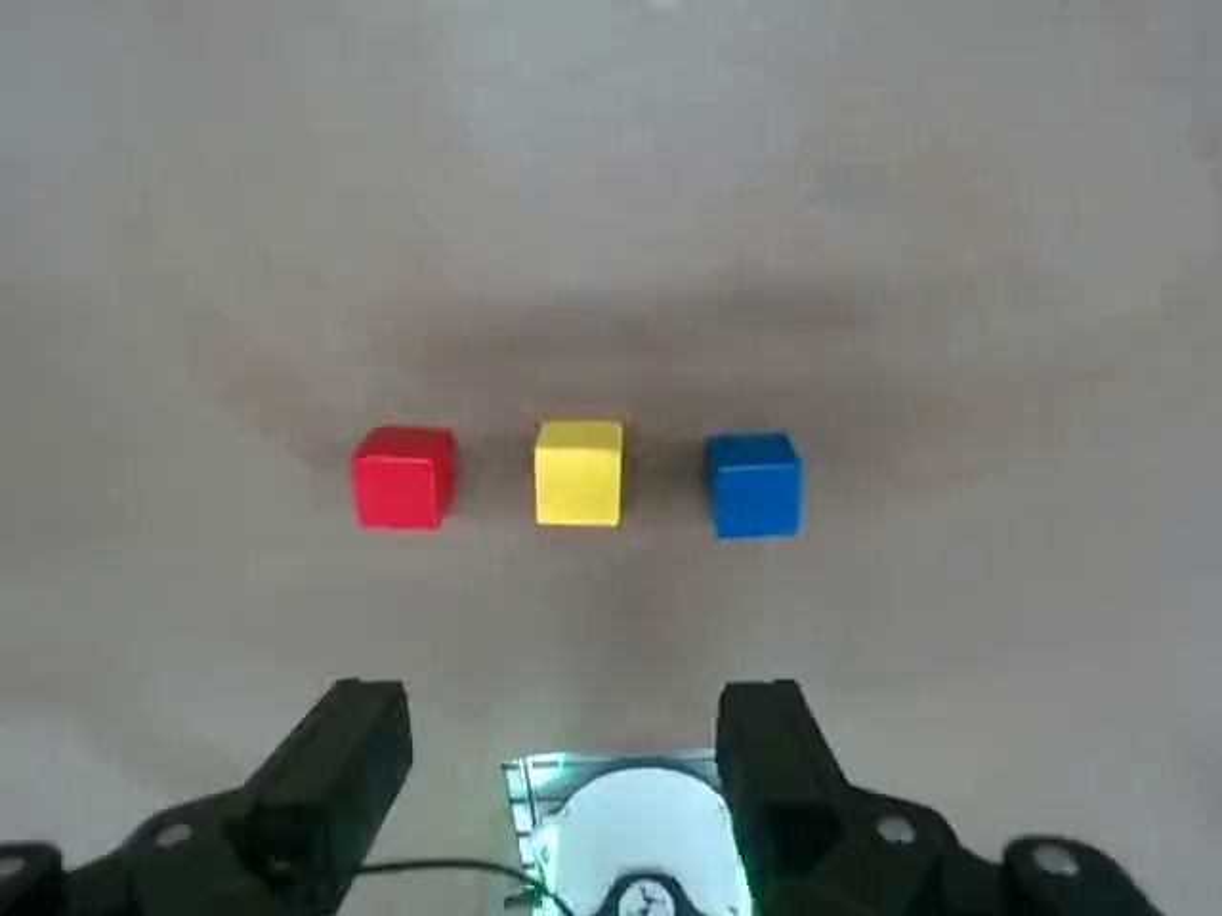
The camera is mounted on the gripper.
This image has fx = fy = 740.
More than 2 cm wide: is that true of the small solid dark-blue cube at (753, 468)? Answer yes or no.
Yes.
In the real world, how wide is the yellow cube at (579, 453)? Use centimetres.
Approximately 5.0 cm.
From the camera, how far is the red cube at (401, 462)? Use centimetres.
The depth is 42.3 cm.
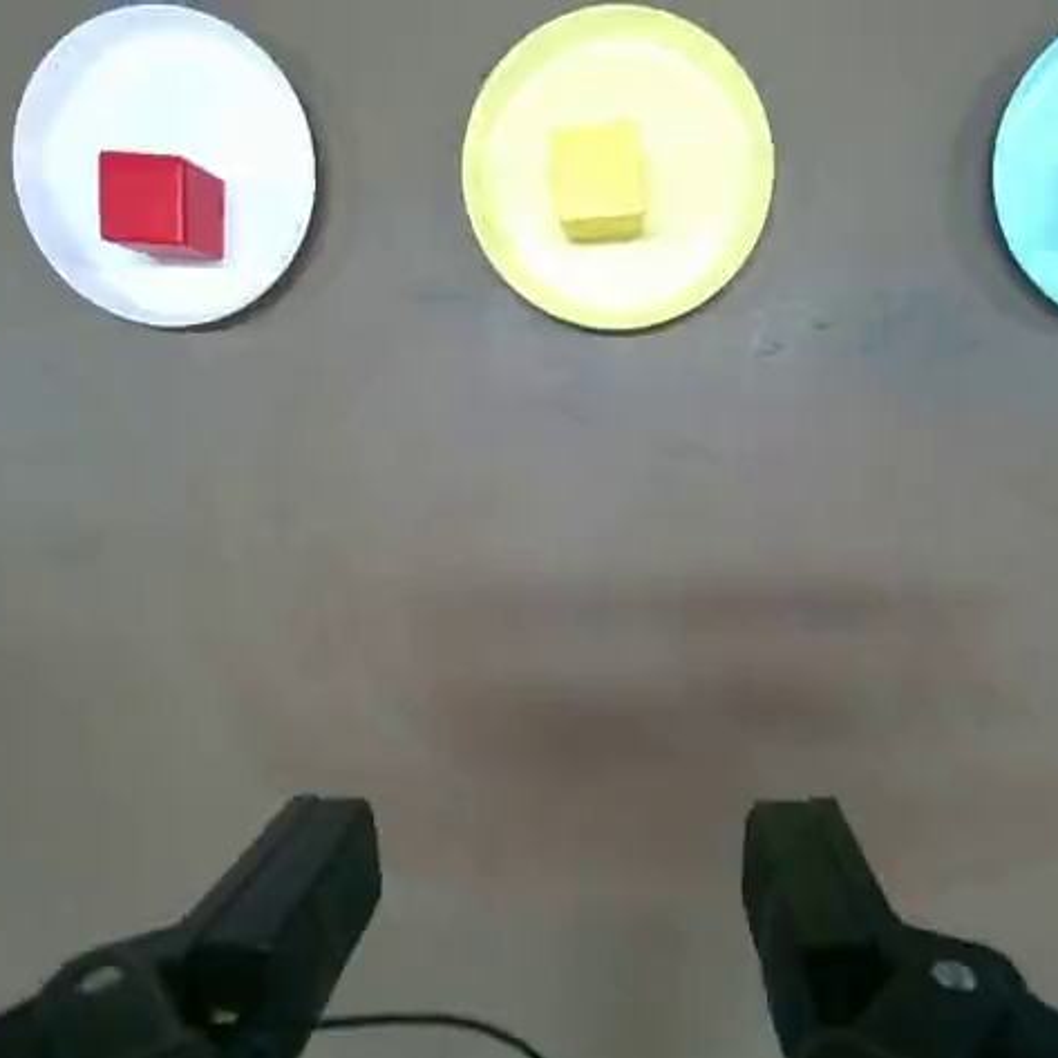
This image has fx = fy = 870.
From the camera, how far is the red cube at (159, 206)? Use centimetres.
The depth is 48.7 cm.
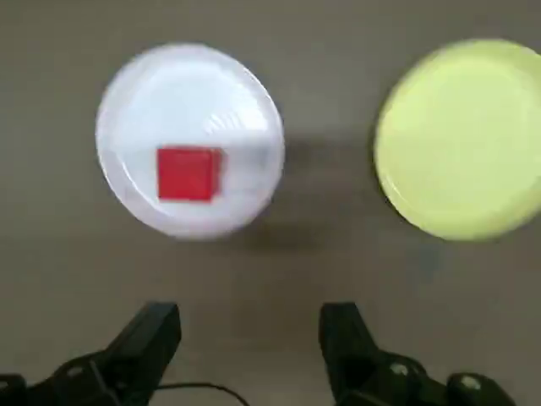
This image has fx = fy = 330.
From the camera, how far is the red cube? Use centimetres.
The depth is 29.0 cm.
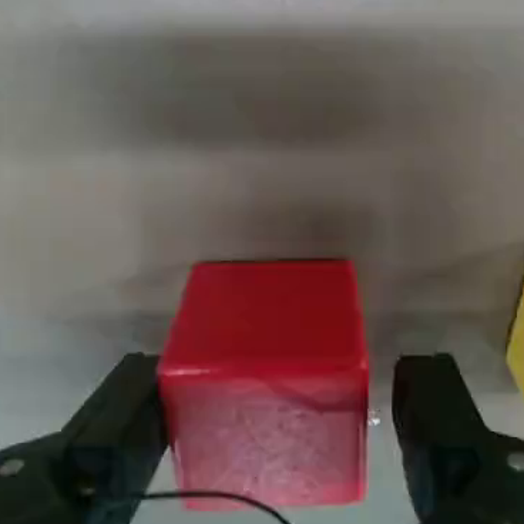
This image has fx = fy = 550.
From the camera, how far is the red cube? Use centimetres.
The depth is 12.3 cm.
